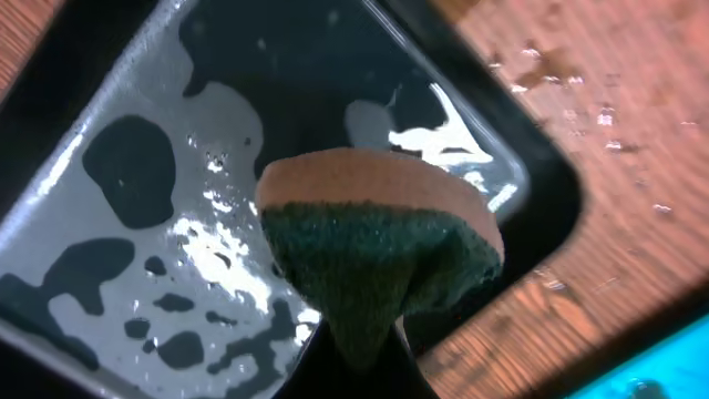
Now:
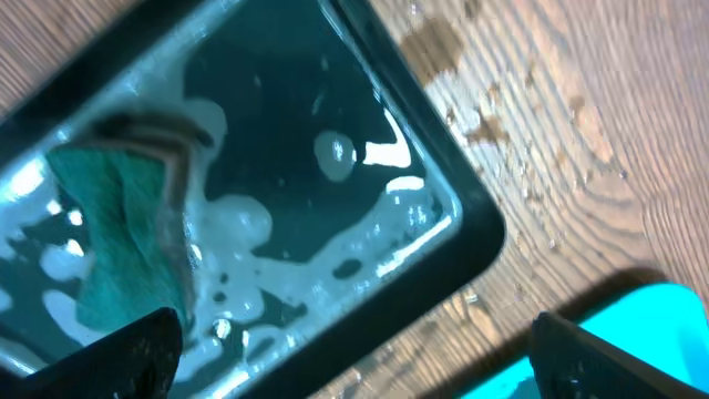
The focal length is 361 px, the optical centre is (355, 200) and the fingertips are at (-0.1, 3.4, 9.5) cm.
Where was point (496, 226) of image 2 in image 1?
[573, 188]
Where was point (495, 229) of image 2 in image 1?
[572, 192]
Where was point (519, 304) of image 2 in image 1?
[620, 288]
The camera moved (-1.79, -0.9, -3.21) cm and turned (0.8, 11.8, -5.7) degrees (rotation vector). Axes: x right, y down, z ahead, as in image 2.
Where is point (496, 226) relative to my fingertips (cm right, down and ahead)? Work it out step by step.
In image 1: (573, 188)
Lens distortion: small
Corrected for the turn = (573, 188) rotated by (-0.8, -11.8, 5.7) degrees = (482, 210)
Parallax in y = 210 - 226 = -16 px
Pixels from centre = 210 - 200 = 10 px
Depth = (focal length * move down - pixels from centre * move ahead) / parallax = (361 * (-0.9) - 10 * (-3.21)) / (-16) = (-324.9 - (-32.1)) / (-16) = -292.8 / (-16) = 18.3 cm
Right of the camera = (x - centre x) * depth / focal length = (496 - 355) * 18.3 / 361 = 7.1 cm
Down from the camera = (y - centre y) * depth / focal length = (226 - 200) * 18.3 / 361 = 1.3 cm
Offset = (right, down, depth) - fingertips = (7.1, 1.3, 18.3) - (-0.1, 3.4, 9.5) = (7.2, -2.1, 8.8) cm
Would closing now pinch that exact spot? no
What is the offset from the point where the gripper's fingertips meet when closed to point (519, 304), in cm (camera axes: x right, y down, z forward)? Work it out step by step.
In image 1: (620, 288)
Lens distortion: small
Corrected for the turn = (620, 288) rotated by (-0.8, -11.8, 5.7) degrees = (511, 303)
Parallax in x = 511 - 519 = -8 px, too small to triangulate
Depth ~ 25.1 cm
Right of the camera = (x - centre x) * depth / focal length = (519 - 355) * 25.1 / 361 = 11.4 cm
Down from the camera = (y - centre y) * depth / focal length = (304 - 200) * 25.1 / 361 = 7.2 cm
Offset = (right, down, depth) - fingertips = (11.4, 7.2, 25.1) - (-0.1, 3.4, 9.5) = (11.5, 3.8, 15.6) cm
Would closing now pinch that exact spot? no
